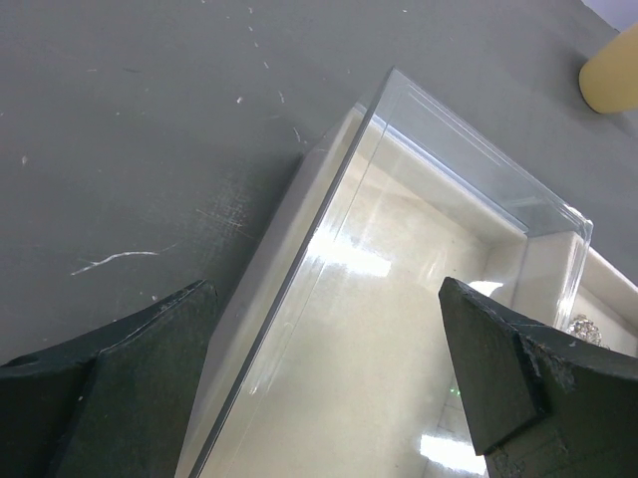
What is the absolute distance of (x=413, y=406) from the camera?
251 mm

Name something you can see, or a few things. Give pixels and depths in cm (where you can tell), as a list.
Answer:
- small sparkly stud [586,327]: 34.1 cm
- beige box [379,329]

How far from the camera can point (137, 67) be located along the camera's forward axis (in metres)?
0.225

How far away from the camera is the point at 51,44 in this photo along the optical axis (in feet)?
0.682

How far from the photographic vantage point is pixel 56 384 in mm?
64

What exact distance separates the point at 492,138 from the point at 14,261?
348mm

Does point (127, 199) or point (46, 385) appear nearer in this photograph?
point (46, 385)

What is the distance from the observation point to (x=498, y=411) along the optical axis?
9.9 cm

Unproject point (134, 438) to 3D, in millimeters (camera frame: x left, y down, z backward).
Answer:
(44, 46, -89)

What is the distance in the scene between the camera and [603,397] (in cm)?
6.1

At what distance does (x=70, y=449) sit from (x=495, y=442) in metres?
0.097

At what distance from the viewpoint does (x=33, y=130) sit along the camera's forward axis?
0.198m

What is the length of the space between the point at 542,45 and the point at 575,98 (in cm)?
6.4

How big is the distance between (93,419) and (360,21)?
0.313m

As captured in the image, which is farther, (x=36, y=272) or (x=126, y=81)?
(x=126, y=81)

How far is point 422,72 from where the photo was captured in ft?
1.041

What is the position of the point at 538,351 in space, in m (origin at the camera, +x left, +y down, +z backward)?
(-0.045, 0.023, -0.081)

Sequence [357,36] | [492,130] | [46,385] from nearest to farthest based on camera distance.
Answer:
[46,385] < [357,36] < [492,130]
